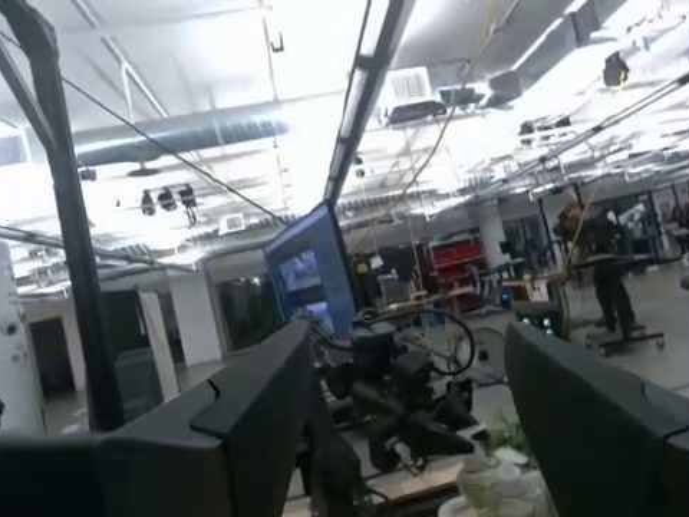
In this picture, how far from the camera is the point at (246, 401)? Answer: 0.068 meters
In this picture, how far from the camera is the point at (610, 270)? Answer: 4.317 meters
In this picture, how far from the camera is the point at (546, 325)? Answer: 4.542 meters
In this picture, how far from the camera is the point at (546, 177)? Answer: 4.909 meters
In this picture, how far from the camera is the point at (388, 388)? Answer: 0.623 meters
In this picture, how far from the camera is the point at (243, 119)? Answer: 3.849 meters
